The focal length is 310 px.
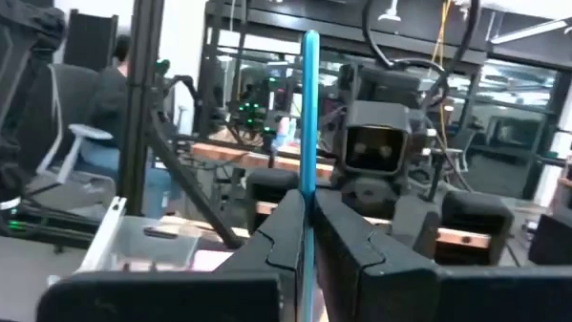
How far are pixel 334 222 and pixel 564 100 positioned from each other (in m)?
6.452

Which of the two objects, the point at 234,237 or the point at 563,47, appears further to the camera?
the point at 563,47

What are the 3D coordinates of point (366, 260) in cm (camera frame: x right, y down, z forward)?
(1.6, 1.9, 6.1)

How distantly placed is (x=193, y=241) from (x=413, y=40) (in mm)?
4468

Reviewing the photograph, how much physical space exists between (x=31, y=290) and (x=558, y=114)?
253.30 inches

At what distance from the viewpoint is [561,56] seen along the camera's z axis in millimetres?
4602

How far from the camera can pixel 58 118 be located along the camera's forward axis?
1.974m

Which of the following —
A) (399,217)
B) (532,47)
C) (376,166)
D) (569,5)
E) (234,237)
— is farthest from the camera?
(532,47)

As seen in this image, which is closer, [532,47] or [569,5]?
[569,5]

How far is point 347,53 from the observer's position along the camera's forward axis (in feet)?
13.639

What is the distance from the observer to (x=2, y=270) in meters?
0.457

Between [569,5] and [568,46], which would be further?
[568,46]

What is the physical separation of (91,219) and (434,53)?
4520 millimetres

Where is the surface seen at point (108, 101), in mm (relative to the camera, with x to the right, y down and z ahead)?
(-1186, -396, 2042)

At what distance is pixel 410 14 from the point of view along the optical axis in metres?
4.077

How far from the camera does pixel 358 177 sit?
0.237 metres

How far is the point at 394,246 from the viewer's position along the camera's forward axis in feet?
0.218

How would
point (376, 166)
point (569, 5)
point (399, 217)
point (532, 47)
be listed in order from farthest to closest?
point (532, 47) → point (569, 5) → point (376, 166) → point (399, 217)

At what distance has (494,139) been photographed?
4.876 metres

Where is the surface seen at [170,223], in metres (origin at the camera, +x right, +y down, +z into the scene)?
(-0.200, 0.107, 0.537)

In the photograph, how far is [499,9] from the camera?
4.040 m

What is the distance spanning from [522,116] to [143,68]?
231.97 inches

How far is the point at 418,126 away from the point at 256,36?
153.46 inches
